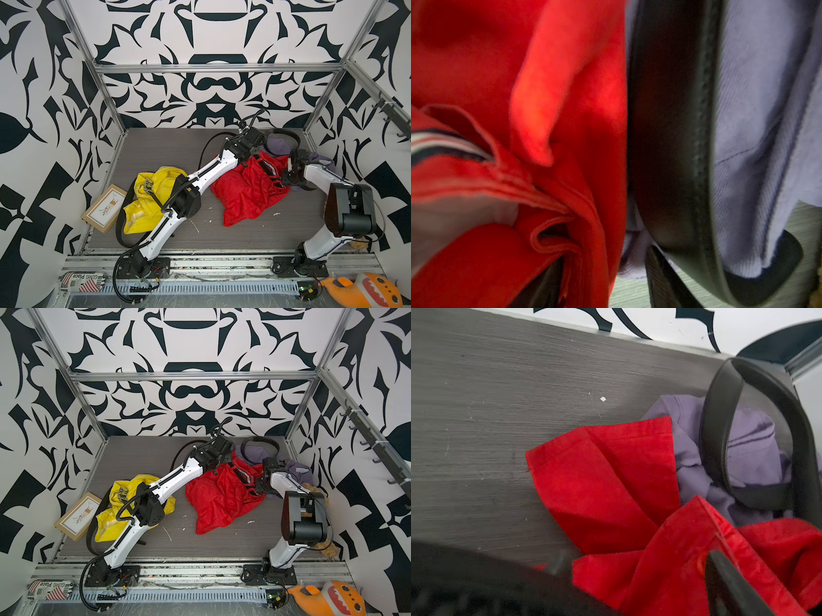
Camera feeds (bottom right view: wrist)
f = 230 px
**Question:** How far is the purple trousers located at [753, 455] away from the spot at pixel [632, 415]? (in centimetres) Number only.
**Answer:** 17.3

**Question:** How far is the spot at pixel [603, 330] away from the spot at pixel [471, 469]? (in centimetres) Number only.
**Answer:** 27.1

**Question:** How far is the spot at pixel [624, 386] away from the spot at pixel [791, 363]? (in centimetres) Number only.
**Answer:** 39.8

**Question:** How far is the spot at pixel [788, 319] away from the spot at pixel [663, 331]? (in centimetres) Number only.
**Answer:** 22.0

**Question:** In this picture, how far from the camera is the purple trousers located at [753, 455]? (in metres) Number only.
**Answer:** 0.298

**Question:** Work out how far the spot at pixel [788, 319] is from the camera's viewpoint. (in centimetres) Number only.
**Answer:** 35.3

